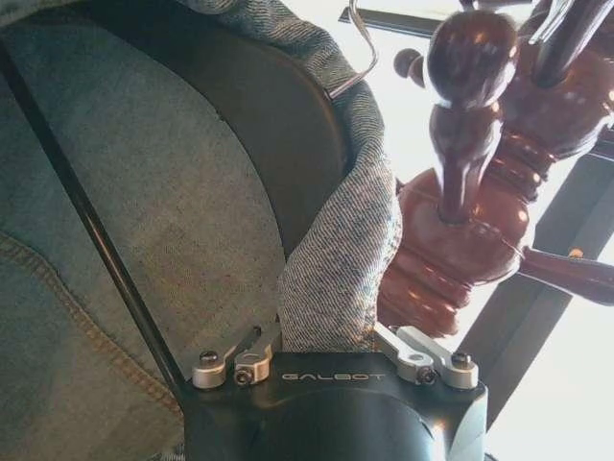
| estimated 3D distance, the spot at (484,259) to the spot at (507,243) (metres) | 0.017 |
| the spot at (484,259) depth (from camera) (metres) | 0.232 |
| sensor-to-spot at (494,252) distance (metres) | 0.230 |
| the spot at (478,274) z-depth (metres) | 0.234 |
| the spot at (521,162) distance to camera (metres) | 0.234 |
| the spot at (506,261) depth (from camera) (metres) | 0.231 |
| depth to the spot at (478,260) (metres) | 0.232 |
